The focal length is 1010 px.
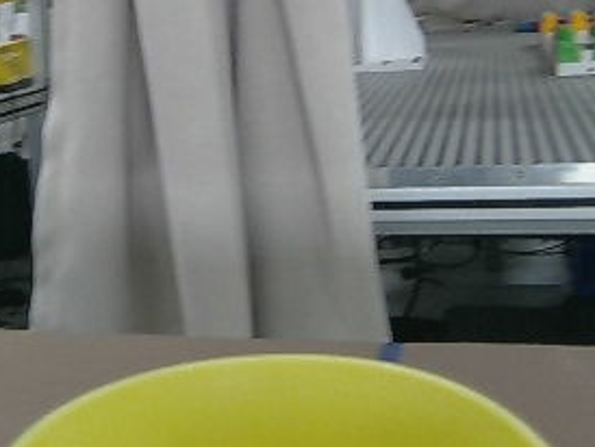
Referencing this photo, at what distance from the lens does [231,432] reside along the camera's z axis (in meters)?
0.165

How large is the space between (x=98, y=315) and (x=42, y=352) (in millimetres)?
579

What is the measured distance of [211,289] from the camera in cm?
102.8

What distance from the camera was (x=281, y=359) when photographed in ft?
0.542

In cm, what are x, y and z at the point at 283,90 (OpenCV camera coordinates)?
(-1.4, -13.5, 101.6)

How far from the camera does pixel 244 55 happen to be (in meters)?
1.017

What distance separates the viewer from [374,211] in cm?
109.6

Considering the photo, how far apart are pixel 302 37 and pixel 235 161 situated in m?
0.143

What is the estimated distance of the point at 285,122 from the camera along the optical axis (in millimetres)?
1020

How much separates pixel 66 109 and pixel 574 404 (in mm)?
748

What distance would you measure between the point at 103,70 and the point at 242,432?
918mm

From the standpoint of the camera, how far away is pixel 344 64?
1006 mm

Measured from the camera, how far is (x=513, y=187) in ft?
3.499

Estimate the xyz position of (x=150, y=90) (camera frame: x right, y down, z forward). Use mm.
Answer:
(-148, -134, 1007)

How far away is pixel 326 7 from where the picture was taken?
993 millimetres

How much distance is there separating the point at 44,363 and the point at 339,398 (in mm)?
361

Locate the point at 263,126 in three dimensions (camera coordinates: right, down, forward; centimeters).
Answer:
(-3.4, -9.8, 102.3)

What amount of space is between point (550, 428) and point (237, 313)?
63.9 cm
